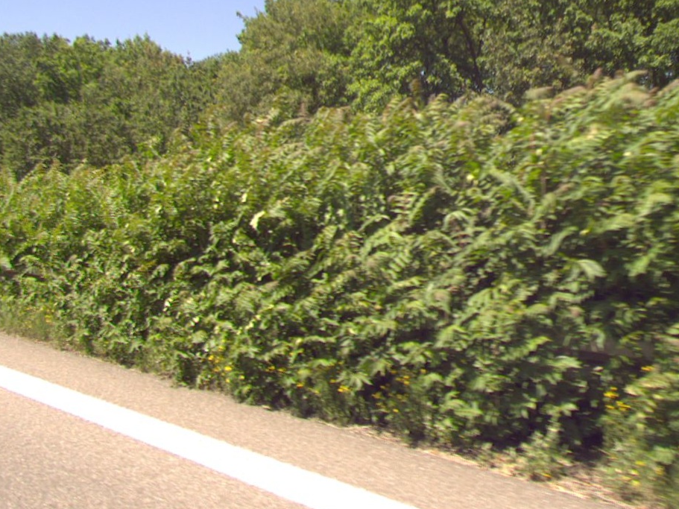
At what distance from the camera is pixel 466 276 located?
5453mm

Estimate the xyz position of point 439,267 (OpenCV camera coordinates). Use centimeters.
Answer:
(78, 10, 573)

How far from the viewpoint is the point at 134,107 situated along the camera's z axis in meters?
69.8

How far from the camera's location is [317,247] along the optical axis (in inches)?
251

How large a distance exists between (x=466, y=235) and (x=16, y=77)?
83785mm

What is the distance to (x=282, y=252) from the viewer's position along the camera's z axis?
21.1ft

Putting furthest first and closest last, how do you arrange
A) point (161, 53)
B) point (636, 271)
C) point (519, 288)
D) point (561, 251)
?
point (161, 53) > point (519, 288) > point (561, 251) > point (636, 271)

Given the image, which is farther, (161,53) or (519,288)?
(161,53)

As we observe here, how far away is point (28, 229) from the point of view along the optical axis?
10.3 m

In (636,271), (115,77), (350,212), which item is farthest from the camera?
(115,77)

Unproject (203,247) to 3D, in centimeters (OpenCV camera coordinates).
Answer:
(-129, -8, 743)

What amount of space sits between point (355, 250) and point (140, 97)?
233 feet

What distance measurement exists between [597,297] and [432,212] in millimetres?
2121

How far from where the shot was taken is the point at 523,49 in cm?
3287

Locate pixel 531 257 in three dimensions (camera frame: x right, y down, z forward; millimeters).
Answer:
(1198, 21, 4544)

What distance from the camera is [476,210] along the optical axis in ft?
17.9

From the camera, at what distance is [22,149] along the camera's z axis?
66.4 meters

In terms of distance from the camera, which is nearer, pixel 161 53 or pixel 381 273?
pixel 381 273

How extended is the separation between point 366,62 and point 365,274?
43083 mm

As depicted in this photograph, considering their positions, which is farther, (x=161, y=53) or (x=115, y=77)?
(x=161, y=53)

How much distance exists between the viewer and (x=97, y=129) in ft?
227

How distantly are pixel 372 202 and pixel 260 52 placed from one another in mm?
51240

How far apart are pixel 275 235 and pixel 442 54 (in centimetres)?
3574
